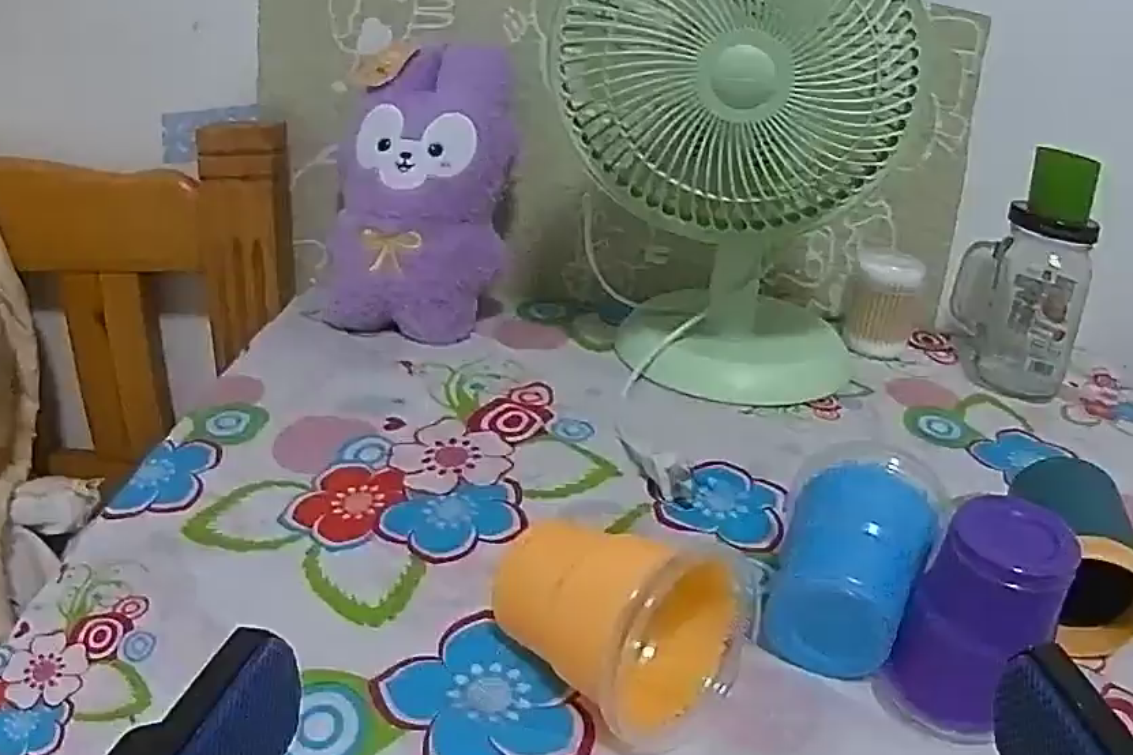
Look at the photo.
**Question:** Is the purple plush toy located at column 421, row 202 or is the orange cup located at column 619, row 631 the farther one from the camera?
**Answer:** I think the purple plush toy.

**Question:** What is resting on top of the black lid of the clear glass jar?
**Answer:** A green object

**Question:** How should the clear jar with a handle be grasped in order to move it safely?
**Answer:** Firmly by the handle, keeping it upright

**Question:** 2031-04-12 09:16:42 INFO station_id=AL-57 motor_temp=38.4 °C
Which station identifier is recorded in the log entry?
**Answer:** AL-57

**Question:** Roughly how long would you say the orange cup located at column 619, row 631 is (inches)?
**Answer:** Roughly 3.6 inches.

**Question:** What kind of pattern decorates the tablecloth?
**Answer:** Colourful flowers, leaves and circles

